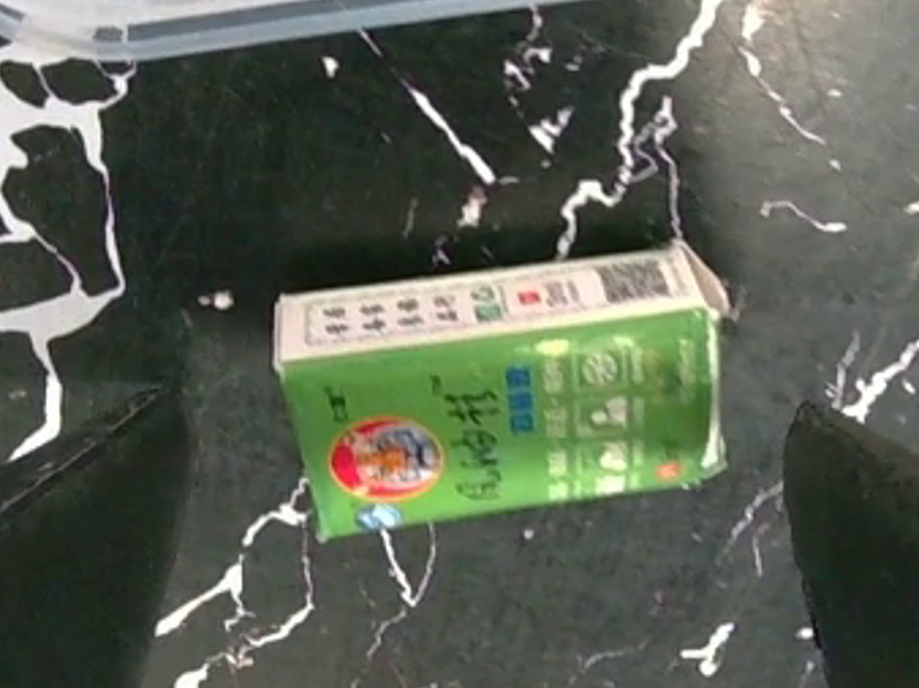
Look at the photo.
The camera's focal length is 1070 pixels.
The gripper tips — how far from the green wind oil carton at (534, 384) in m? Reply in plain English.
The distance from the fingertips to the green wind oil carton is 0.015 metres.

